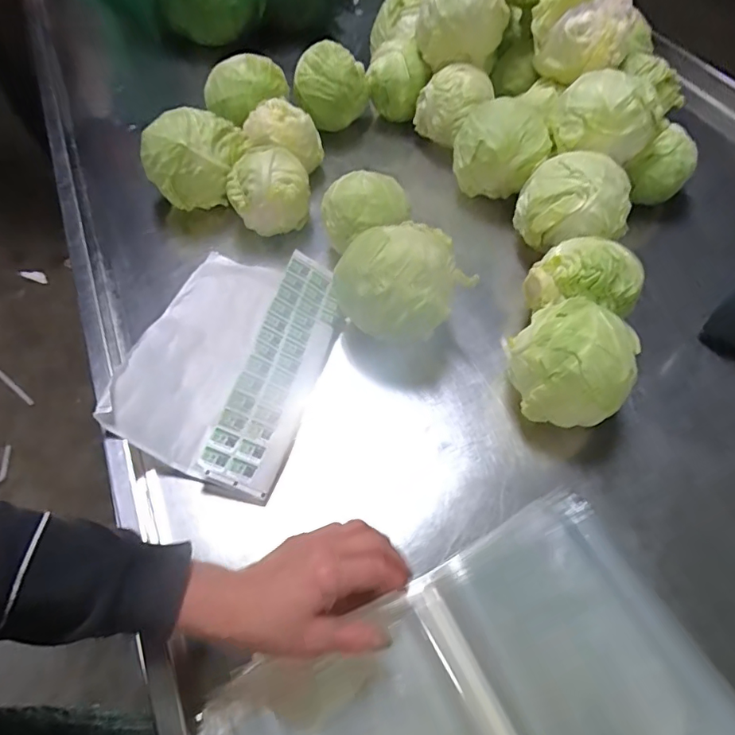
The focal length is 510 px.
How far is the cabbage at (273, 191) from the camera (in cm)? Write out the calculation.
Opposite edges: (268, 146), (268, 237)
True size ≈ 12.0 cm
Size in the image = 237 - 146 = 91 px
Depth = focal length · true size / size in the image = 510 · 12.0 / 91 = 67.3 cm
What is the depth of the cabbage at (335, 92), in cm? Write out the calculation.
Opposite edges: (329, 40), (329, 132)
True size ≈ 14.5 cm
Size in the image = 132 - 40 = 92 px
Depth = focal length · true size / size in the image = 510 · 14.5 / 92 = 80.4 cm
